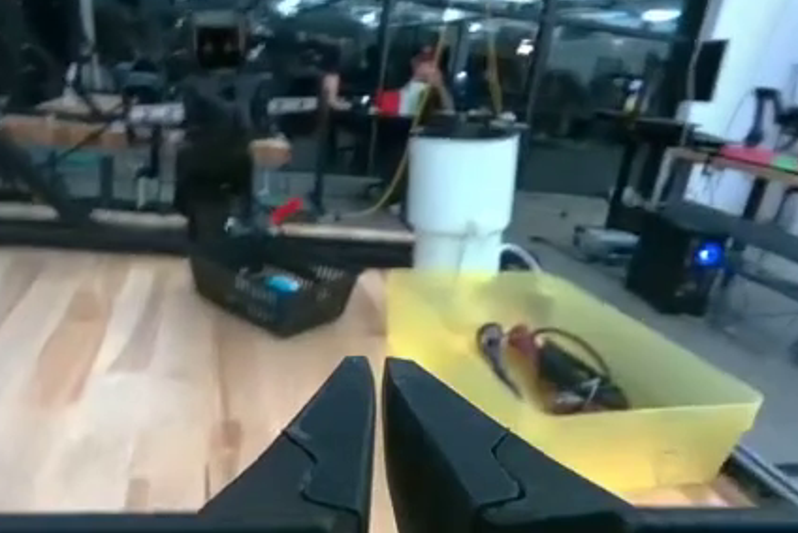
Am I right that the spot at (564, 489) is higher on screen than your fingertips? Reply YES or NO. NO.
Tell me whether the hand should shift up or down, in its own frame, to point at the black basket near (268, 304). For pointing at the black basket near (268, 304), the required vertical shift in the gripper's own frame is down.
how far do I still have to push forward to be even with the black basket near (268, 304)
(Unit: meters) Projected onto the approach axis, the distance from the fingertips to the black basket near (268, 304) comes to 0.414 m.
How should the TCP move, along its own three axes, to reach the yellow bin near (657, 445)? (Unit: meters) Using the gripper's own axes, the move from the fingertips to the yellow bin near (657, 445) is 0.194 m right, 0.172 m down and 0.229 m forward.
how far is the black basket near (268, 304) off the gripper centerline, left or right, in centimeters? The left/right gap between the gripper fingers and the black basket near (268, 304) measures 6.8 cm left.
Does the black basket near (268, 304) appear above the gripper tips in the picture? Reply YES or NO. YES.
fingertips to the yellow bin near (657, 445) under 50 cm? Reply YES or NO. YES
